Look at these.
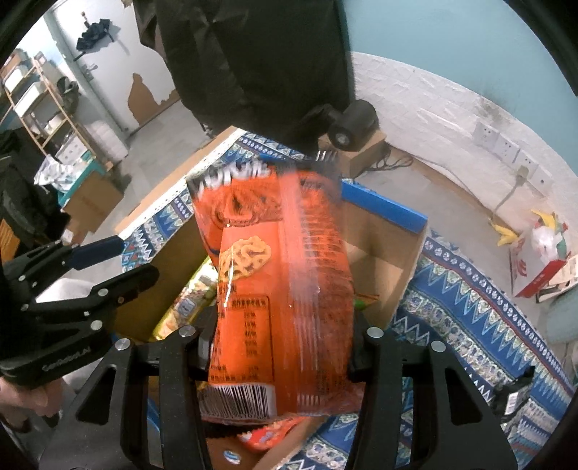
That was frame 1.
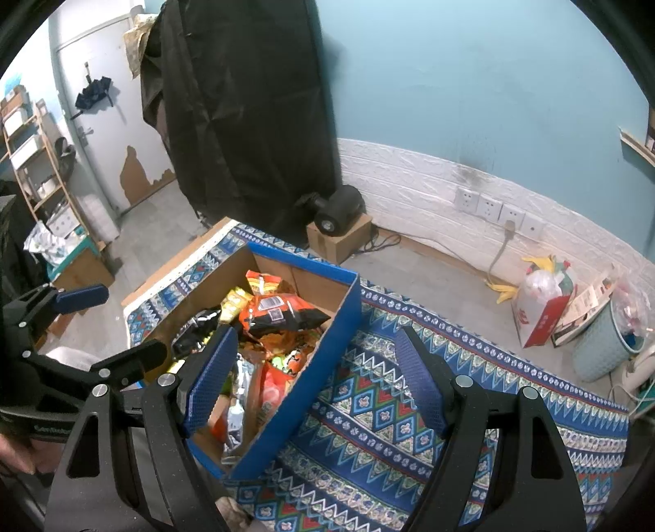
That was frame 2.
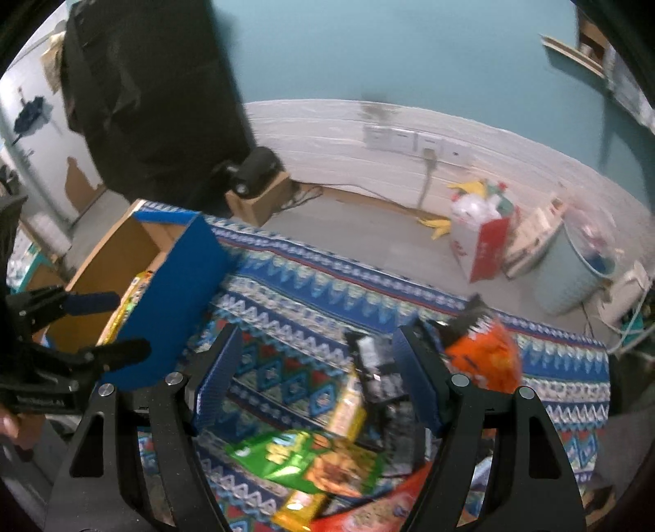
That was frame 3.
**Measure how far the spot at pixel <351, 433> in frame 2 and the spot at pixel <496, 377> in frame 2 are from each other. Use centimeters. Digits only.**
23.3

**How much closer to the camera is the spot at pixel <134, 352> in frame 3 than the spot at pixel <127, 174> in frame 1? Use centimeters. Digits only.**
122.3

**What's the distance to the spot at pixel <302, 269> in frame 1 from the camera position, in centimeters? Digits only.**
7.8

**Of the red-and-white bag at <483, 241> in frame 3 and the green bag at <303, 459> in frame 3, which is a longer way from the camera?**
red-and-white bag

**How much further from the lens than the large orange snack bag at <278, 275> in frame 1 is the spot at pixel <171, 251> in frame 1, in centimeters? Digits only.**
16.0

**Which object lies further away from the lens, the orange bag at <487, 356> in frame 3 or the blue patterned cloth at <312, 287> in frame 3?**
blue patterned cloth

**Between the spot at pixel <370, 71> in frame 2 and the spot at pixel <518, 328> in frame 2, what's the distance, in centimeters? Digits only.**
99.8

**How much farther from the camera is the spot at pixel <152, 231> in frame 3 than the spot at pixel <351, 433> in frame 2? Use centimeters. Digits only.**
14.3

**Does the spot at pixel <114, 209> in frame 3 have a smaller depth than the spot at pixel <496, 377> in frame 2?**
No.

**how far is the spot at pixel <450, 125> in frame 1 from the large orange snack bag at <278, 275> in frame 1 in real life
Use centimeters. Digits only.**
81.2

